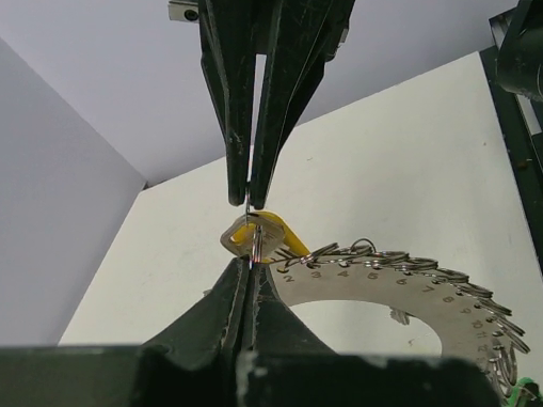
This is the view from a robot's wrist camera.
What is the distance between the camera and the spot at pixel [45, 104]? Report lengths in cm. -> 81.2
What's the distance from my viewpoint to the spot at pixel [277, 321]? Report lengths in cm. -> 9.0
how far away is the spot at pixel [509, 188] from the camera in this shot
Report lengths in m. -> 0.408
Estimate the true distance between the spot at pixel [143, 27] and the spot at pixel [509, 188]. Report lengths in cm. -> 61.1
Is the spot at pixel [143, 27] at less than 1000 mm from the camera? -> Yes.
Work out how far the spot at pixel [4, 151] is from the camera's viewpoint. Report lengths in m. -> 0.717
